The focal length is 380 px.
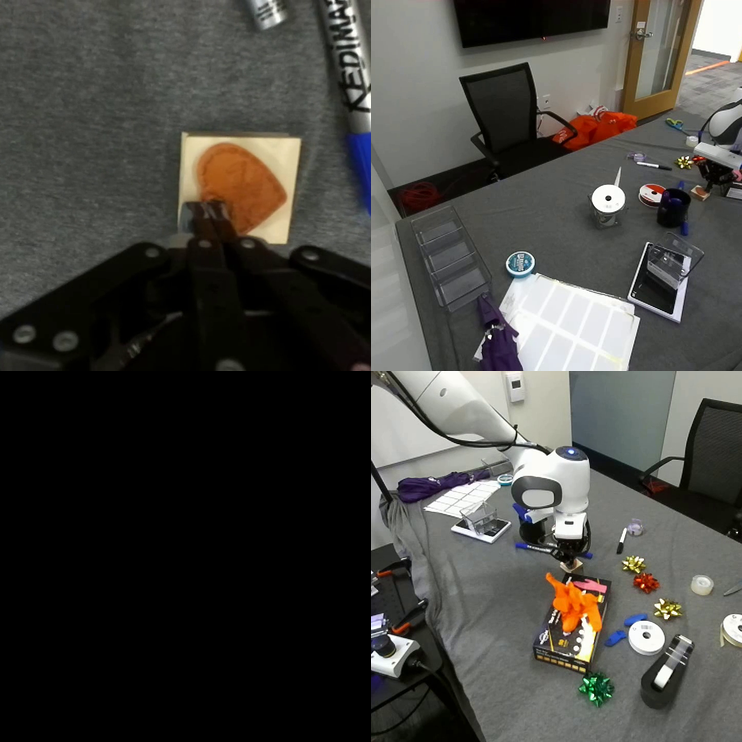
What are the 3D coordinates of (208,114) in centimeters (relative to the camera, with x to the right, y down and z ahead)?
(1.1, -3.5, 18.7)

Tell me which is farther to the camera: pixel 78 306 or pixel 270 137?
pixel 270 137

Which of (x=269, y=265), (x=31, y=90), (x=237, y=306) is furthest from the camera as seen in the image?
(x=31, y=90)

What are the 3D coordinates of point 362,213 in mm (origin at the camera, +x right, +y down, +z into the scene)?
(92, 15, 212)

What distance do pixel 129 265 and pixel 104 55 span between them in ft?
0.347

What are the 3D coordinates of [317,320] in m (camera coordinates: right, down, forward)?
(0.029, 0.030, 0.088)

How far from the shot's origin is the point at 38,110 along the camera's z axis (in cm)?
17.6

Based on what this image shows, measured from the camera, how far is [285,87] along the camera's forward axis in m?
0.188

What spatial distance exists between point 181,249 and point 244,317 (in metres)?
0.048

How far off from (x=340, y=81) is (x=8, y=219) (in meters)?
0.176

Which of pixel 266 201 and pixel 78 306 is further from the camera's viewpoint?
pixel 266 201

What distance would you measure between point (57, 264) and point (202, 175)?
9.4cm

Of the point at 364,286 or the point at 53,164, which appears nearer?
the point at 364,286

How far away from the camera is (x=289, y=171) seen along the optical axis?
0.584 feet

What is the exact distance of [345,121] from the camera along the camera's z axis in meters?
0.196

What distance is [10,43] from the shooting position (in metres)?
0.166

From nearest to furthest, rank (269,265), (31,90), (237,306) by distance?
(237,306)
(269,265)
(31,90)

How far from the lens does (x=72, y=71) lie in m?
0.173

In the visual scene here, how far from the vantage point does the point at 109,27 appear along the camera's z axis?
0.170m

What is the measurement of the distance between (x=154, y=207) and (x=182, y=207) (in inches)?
1.01

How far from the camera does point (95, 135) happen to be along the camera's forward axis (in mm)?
182

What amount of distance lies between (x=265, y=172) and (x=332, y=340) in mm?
100

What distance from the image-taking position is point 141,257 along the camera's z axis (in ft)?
0.380
